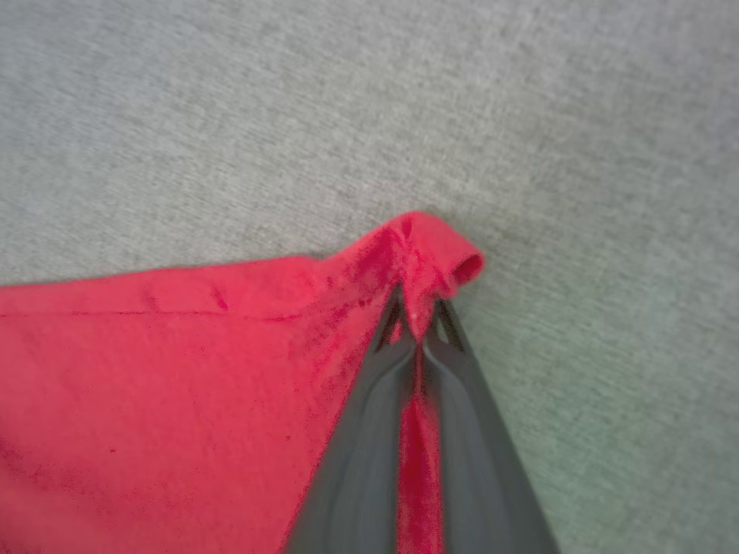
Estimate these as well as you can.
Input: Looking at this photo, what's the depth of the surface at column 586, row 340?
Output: I'd estimate 9.0cm.
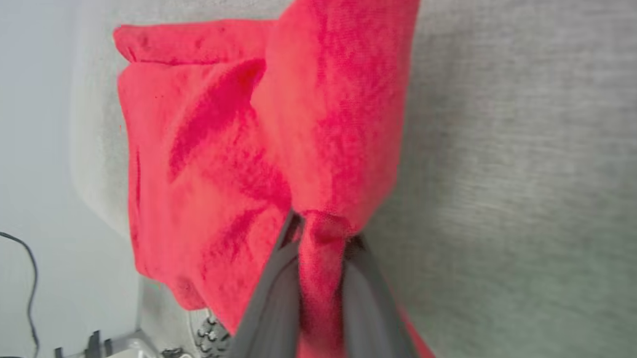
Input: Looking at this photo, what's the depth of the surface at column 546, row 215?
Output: I'd estimate 8.8cm.
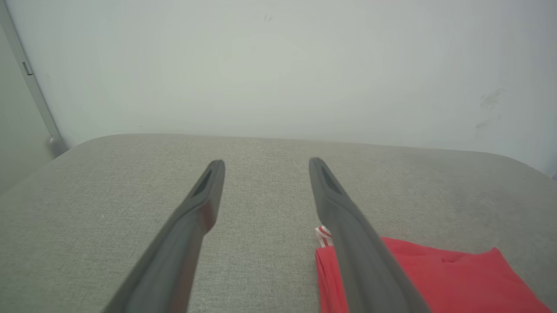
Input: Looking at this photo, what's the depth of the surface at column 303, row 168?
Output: I'd estimate 38.9cm.
